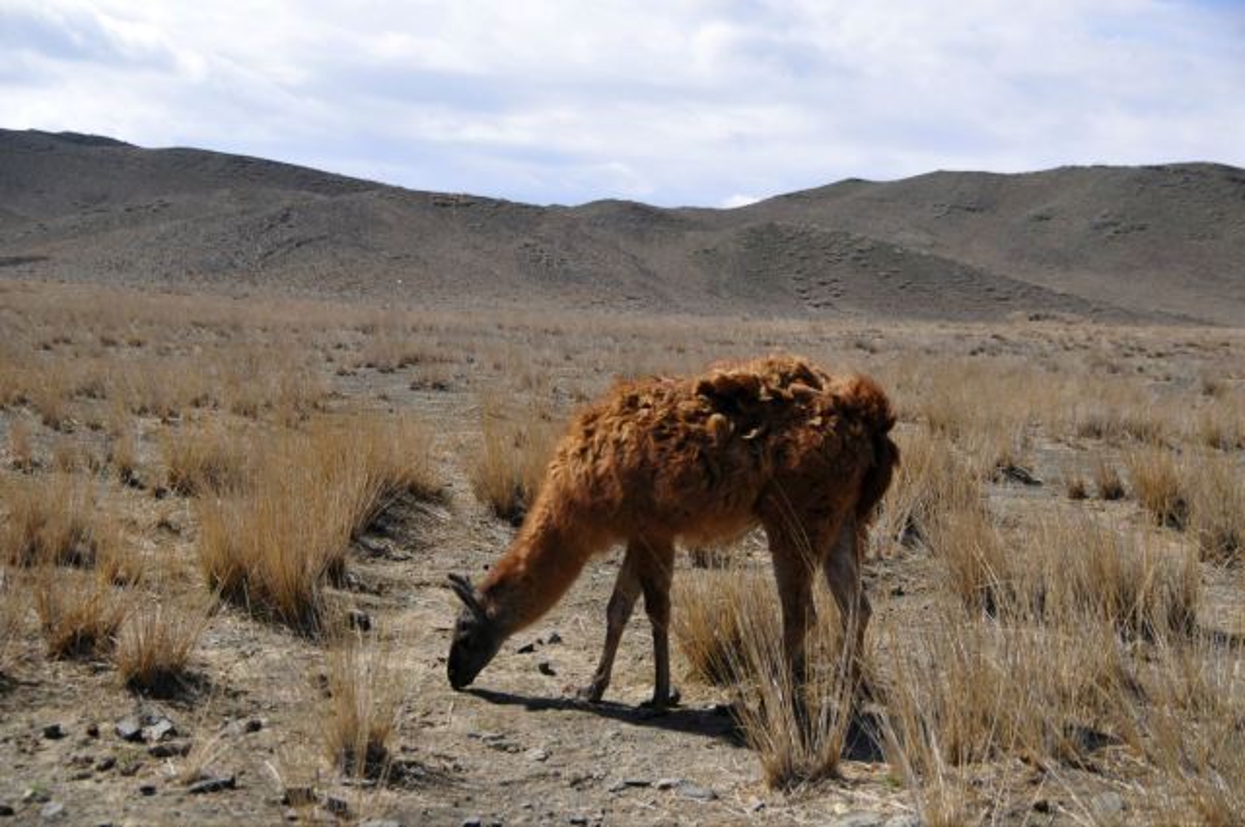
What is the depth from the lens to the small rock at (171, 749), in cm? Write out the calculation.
Edge pixels: (147, 752), (190, 747)
True span parallel to the image plane: about 18.2 cm
Apparent span = sqrt((190 - 147)^2 + (752 - 747)^2) = 43 px
Focal length: about 1220 px
Distance from the camera = focal length * true span / apparent span = 1220 * 18.2 / 43 = 516.4 cm
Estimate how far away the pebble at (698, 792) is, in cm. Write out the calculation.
Edge pixels: (678, 786), (718, 798)
True span parallel to the image plane: about 17.6 cm
Apparent span = sqrt((718 - 678)^2 + (798 - 786)^2) = 42 px
Distance from the camera = focal length * true span / apparent span = 1220 * 17.6 / 42 = 511.2 cm
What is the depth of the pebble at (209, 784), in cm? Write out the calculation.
Edge pixels: (187, 787), (236, 782)
True span parallel to the image plane: about 19.4 cm
Apparent span = sqrt((236 - 187)^2 + (787 - 782)^2) = 49 px
Distance from the camera = focal length * true span / apparent span = 1220 * 19.4 / 49 = 483.0 cm
